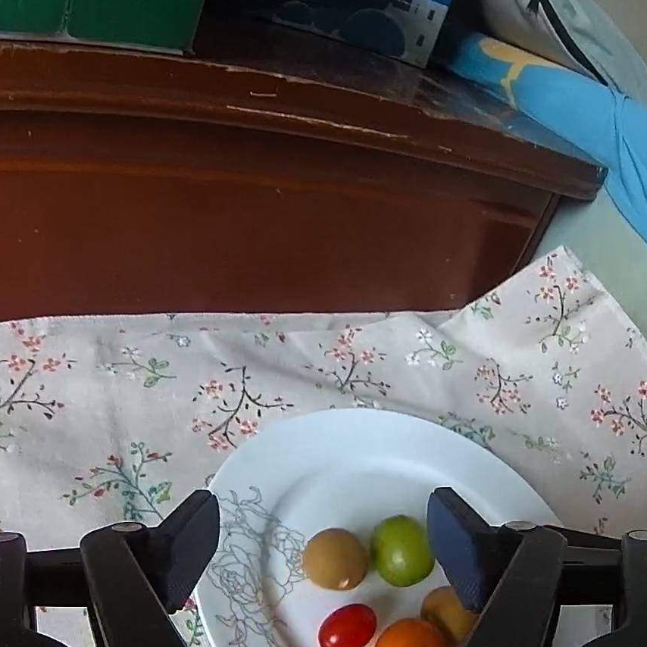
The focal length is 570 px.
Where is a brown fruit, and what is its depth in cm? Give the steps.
Position in the image: (337, 558)
Edge pixels: (302, 559), (370, 559)
Size in the image = 370 - 302 = 68 px
True size ≈ 3.0 cm
Distance from the camera = focal length * true size / size in the image = 570 * 3.0 / 68 = 25.1 cm
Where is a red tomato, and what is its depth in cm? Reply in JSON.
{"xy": [346, 628], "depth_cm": 20.8}
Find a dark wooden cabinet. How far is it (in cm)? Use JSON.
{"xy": [204, 206], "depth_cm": 28.9}
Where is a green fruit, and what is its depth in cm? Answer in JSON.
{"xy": [403, 551], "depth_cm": 23.7}
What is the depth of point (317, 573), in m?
0.23
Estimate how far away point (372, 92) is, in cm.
26.7
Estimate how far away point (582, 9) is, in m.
0.37
